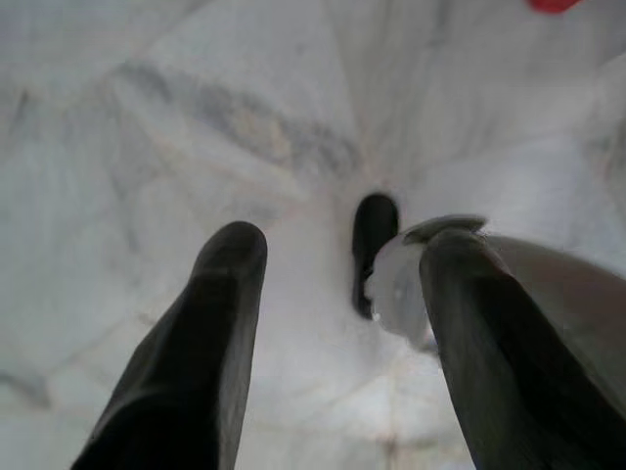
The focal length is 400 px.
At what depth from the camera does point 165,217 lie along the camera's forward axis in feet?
2.038

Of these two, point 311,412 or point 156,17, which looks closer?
point 156,17

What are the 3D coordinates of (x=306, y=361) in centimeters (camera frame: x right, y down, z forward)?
(-1.4, 20.7, 64.3)

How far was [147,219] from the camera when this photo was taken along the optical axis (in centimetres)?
62.2

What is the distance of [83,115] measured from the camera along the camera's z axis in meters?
0.606

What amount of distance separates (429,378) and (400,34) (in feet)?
1.769

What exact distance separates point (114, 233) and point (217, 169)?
7.60 inches

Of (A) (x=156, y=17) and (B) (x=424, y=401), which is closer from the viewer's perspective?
(A) (x=156, y=17)

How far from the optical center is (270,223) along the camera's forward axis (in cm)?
62.0

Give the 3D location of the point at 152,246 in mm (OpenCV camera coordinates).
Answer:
(-257, 20, 627)

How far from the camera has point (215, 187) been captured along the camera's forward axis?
2.016 ft

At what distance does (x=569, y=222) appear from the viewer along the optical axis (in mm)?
623

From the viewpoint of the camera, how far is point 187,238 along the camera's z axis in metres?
0.625

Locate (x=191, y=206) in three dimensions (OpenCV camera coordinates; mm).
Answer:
(-192, -43, 619)

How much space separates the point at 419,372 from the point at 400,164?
0.335m

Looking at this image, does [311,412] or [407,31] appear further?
[311,412]

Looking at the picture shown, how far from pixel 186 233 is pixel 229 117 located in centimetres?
19.2

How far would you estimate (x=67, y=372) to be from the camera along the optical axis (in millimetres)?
651

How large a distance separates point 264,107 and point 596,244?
0.565 metres

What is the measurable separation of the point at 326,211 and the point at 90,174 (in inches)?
14.59

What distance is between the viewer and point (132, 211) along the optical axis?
62.1 cm
